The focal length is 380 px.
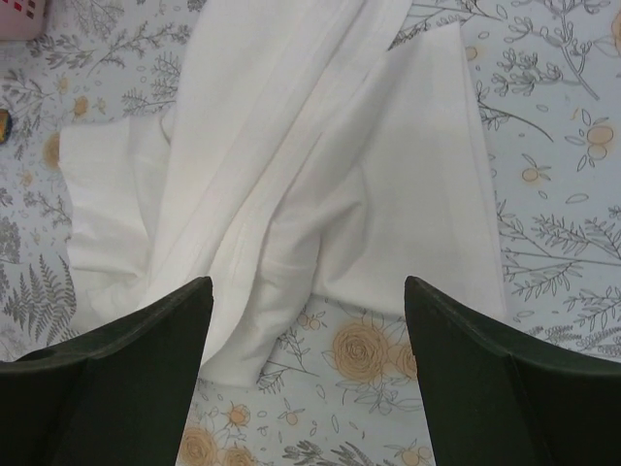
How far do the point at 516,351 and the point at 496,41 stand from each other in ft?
0.783

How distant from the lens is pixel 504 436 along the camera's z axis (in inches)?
2.84

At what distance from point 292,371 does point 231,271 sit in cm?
10.2

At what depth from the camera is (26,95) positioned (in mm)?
414

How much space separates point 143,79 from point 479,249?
0.327 m

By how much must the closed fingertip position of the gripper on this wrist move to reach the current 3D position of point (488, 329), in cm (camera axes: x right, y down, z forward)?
(4.4, 0.3, -5.7)

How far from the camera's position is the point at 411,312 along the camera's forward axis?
137 mm

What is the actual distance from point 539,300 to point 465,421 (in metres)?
0.176

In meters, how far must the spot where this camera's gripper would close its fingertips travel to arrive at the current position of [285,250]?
0.085

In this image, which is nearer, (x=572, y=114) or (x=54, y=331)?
(x=572, y=114)

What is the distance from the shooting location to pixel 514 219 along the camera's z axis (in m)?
0.238

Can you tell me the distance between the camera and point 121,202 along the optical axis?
34.7cm

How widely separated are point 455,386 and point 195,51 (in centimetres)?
27.9

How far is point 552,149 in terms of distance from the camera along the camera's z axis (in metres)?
0.232

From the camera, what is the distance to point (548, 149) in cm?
23.2

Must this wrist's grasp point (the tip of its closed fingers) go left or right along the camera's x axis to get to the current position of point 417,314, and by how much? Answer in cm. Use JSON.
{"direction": "right", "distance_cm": 3.8}

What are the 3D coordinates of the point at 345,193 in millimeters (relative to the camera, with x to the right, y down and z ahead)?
(23, -28, 246)

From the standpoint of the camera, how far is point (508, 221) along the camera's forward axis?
23.9cm

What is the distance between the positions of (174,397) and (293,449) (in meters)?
0.216

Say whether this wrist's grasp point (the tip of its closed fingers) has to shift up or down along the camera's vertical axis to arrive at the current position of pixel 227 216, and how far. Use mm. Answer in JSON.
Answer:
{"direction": "up", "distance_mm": 32}

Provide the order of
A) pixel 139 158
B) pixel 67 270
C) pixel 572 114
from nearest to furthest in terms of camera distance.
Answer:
pixel 572 114
pixel 139 158
pixel 67 270

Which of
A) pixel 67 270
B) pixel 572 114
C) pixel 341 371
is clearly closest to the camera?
pixel 572 114

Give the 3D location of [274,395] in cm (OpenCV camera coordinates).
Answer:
(-2.9, 12.3, 29.6)

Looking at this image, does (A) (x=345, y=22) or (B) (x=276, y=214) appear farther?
(A) (x=345, y=22)

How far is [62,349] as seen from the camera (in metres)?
0.079

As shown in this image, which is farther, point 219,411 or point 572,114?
point 219,411

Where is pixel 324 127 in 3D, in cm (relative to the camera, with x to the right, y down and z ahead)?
(0.9, -7.2, 25.0)
